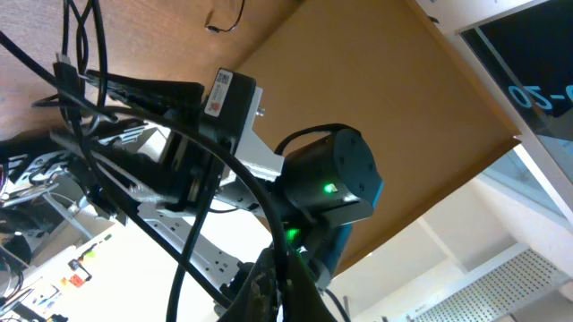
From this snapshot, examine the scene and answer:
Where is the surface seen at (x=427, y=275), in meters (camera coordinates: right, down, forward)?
(1.341, 1.085, 2.757)

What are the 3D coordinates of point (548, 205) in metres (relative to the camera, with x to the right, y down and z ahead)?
(1.807, 0.303, 1.989)

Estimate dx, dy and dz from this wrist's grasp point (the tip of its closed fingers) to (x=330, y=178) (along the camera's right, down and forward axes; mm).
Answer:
(33, -21, 122)

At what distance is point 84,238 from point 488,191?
3593 millimetres

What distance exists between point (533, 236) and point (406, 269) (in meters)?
1.058

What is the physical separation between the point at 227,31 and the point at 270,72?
357 mm

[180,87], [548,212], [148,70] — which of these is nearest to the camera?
[180,87]

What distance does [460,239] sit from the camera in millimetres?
2632

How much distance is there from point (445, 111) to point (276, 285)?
3.322ft

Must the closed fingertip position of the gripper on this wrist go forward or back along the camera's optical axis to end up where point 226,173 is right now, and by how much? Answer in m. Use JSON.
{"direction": "forward", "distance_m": 0.127}

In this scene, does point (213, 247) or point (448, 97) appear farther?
point (448, 97)

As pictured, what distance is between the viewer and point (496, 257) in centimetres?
243.2

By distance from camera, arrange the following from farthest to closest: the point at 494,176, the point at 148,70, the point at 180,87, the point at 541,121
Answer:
the point at 494,176 > the point at 541,121 > the point at 148,70 > the point at 180,87

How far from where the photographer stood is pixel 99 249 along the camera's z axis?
8.812ft

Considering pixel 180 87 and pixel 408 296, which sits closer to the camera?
pixel 180 87

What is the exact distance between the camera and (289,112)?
3.213 ft

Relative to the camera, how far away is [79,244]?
8.448 ft

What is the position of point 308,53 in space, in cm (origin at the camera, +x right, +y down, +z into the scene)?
(6.8, -34.8, 93.1)

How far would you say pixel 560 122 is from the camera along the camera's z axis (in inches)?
32.98

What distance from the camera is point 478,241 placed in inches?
103.36

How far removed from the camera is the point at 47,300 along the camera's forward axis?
246.5cm

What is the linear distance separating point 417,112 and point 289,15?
50.5cm

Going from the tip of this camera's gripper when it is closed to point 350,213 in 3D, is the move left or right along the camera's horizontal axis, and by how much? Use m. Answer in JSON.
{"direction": "right", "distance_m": 0.054}

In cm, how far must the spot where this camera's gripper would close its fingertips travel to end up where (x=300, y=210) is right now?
16.8

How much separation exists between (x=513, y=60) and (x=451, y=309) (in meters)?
2.200

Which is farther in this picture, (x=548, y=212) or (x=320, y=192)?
(x=548, y=212)

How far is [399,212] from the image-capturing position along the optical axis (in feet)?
3.246
